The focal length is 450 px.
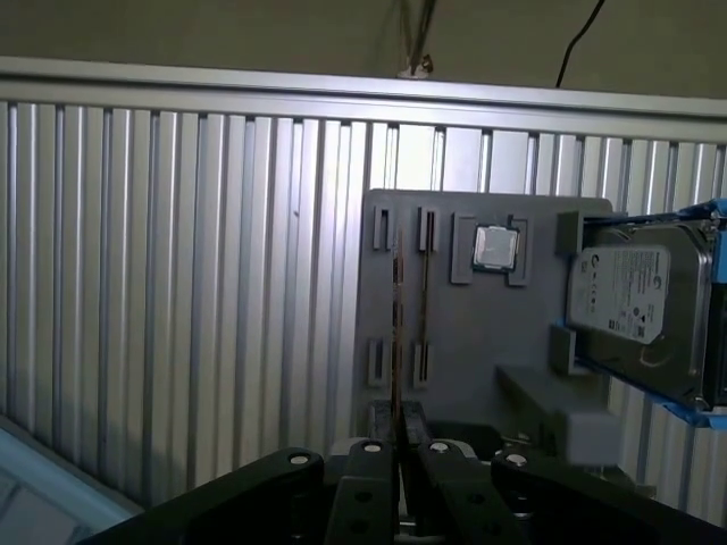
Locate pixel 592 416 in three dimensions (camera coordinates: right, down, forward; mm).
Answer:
(124, 76, 243)

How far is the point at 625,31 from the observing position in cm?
38.4

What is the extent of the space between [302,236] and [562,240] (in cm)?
21.0

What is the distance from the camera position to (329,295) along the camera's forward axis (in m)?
0.379

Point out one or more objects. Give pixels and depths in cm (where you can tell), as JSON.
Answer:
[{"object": "grey fixture tray", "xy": [478, 341], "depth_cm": 37.4}, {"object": "ram", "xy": [394, 341]}]

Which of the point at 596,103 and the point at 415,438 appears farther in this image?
the point at 596,103

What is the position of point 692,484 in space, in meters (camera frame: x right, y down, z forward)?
(0.291, 0.184, 0.393)

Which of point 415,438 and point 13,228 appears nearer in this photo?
point 415,438

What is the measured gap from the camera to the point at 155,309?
0.379 metres

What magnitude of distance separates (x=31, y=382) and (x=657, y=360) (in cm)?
47.9

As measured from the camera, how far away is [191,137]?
371 millimetres

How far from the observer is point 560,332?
0.355m

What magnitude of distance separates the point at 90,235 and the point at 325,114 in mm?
223

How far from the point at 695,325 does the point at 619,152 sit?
0.194 m

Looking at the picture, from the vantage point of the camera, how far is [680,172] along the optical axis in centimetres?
37.2

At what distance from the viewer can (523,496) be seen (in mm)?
107

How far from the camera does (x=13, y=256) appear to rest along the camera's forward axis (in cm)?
38.1
